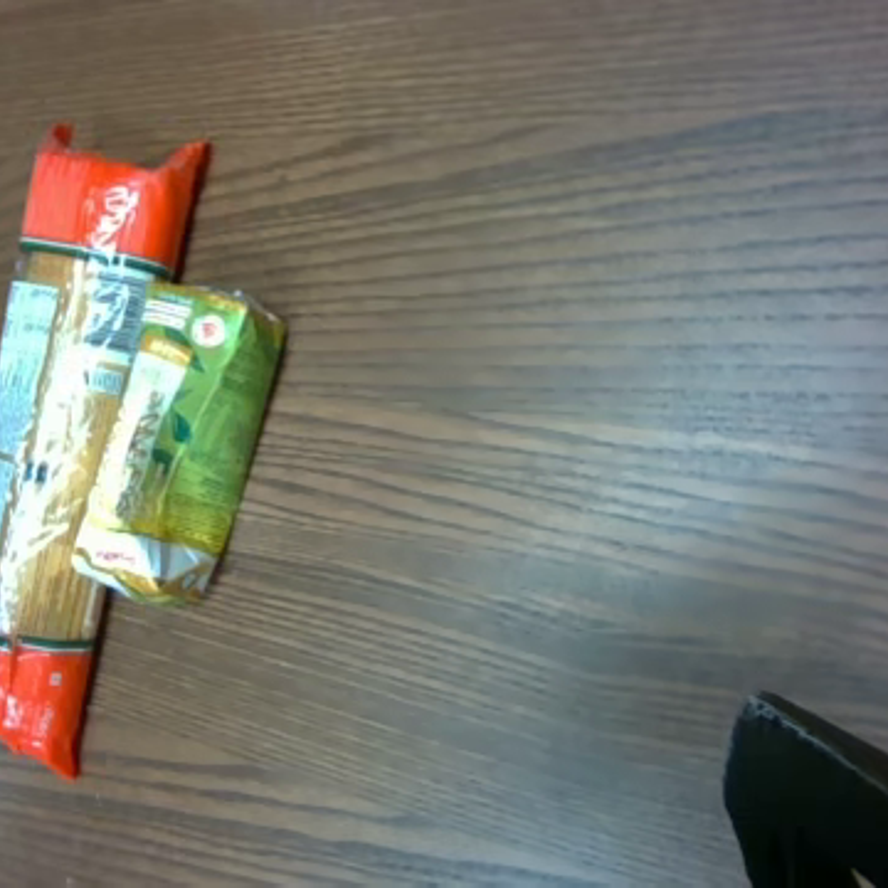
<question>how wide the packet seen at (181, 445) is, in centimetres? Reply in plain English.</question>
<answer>The estimated width of the packet seen at (181, 445) is 6.1 centimetres.</answer>
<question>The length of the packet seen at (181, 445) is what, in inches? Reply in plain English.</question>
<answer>At its longest, the packet seen at (181, 445) measures roughly 5.2 inches.</answer>
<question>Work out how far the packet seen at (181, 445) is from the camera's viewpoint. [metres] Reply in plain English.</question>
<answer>The distance between the lens and the packet seen at (181, 445) is 0.336 metres.</answer>
